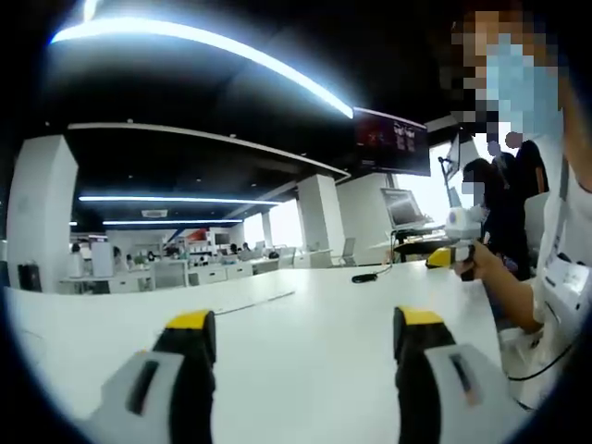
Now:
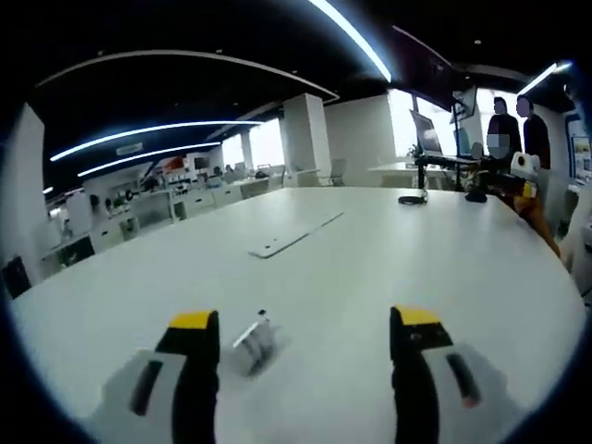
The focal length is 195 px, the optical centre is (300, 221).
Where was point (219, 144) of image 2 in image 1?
[241, 222]
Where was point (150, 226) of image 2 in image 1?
[165, 287]
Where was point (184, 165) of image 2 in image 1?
[207, 238]
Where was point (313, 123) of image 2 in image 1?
[325, 203]
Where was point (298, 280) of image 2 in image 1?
[221, 327]
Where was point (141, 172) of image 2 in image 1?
[165, 238]
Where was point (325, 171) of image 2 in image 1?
[337, 251]
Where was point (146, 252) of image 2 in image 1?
[152, 302]
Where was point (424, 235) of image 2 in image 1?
[332, 309]
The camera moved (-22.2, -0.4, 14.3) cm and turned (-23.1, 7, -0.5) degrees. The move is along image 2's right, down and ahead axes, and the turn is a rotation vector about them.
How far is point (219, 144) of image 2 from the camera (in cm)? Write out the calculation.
In image 1: (241, 222)
Lens distortion: too large to triangulate
Depth ≈ 597.8 cm
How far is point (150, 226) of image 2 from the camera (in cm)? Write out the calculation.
In image 1: (165, 287)
Lens distortion: too large to triangulate
Depth ≈ 142.0 cm
